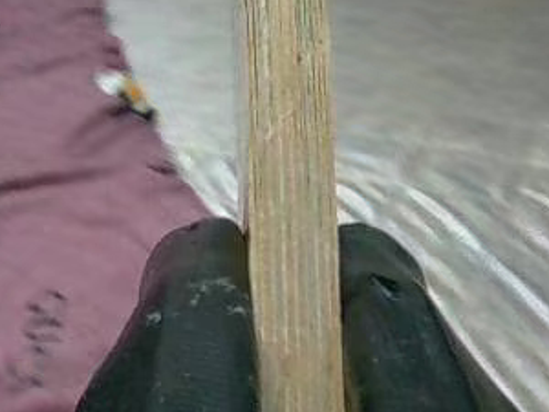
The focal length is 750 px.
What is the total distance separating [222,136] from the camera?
30.99 inches

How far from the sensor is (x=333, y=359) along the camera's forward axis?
2.66 inches

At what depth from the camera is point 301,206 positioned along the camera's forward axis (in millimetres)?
72

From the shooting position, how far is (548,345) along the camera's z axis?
0.51 metres

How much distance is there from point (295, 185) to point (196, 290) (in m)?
0.01

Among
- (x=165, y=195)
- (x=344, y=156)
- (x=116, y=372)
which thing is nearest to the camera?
(x=116, y=372)

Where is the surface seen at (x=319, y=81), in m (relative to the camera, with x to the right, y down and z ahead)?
(0.005, -0.013, 0.078)

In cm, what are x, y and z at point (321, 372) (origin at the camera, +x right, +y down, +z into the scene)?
(0.4, 1.5, 6.7)

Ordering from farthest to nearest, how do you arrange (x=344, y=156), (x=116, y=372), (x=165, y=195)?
(x=344, y=156) > (x=165, y=195) > (x=116, y=372)

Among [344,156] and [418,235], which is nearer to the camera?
[418,235]

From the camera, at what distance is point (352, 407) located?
2.53 inches

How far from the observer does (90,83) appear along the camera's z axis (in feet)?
2.65

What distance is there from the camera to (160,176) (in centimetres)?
65.2

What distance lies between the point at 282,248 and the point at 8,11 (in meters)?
1.04

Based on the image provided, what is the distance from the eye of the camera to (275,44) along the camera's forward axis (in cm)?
7.8

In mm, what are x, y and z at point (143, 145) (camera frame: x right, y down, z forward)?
(-128, -59, 718)

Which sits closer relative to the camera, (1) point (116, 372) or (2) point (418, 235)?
(1) point (116, 372)

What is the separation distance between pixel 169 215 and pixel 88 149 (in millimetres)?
161

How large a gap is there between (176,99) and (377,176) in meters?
0.28

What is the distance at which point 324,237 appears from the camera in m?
0.07

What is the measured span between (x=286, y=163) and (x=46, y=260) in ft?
1.59
